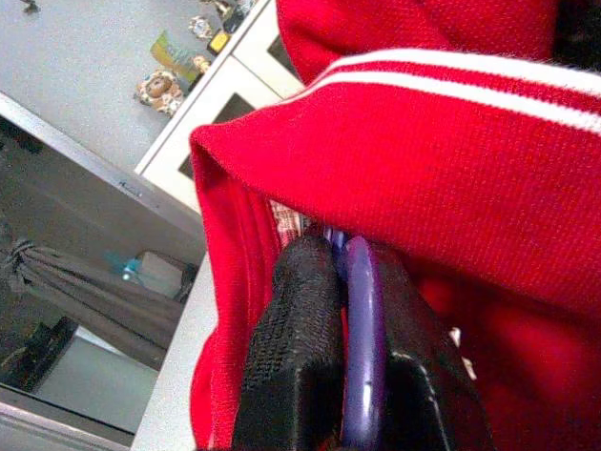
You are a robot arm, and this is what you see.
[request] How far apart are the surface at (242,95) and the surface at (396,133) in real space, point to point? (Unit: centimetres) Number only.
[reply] 95.5
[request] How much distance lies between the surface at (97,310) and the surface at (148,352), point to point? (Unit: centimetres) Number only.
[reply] 19.2
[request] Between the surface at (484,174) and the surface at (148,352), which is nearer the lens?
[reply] surface at (484,174)
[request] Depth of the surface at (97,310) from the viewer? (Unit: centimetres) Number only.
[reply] 112.0
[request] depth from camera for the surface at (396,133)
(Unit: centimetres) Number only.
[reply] 8.1
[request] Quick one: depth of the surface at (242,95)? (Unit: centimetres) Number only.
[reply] 97.0
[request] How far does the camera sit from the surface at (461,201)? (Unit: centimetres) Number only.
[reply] 7.3
